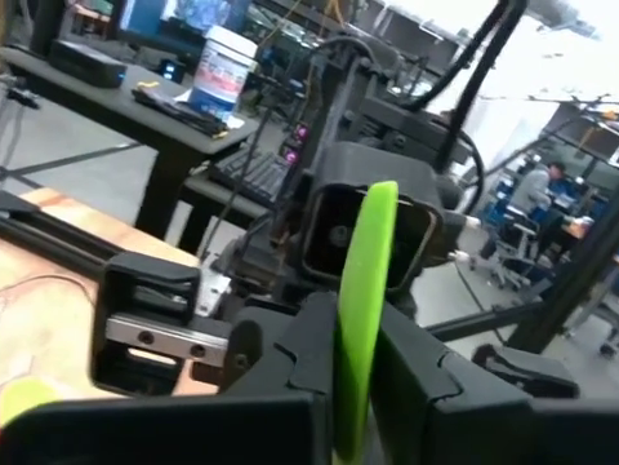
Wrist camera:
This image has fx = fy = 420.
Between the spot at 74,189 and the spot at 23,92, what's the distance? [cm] ~195.2 centimetres
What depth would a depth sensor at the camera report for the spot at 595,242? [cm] Looks like 48.6 centimetres.
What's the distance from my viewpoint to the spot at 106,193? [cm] Estimated at 282.3 centimetres.
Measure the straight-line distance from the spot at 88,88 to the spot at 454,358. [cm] About 102.7 centimetres.
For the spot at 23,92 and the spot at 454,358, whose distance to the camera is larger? The spot at 23,92.
